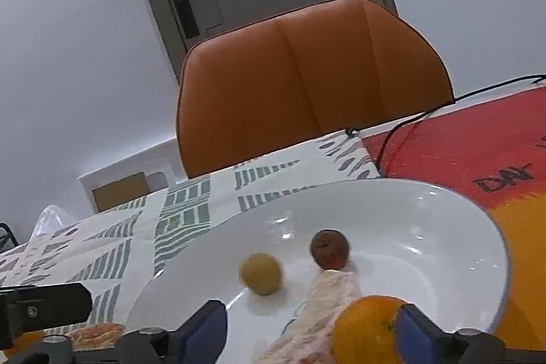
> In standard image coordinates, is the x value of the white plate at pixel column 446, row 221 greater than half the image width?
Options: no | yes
yes
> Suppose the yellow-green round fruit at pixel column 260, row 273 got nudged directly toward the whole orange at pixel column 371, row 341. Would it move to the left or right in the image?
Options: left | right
right
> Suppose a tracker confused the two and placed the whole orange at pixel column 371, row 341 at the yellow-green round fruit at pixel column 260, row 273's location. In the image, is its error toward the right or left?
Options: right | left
left
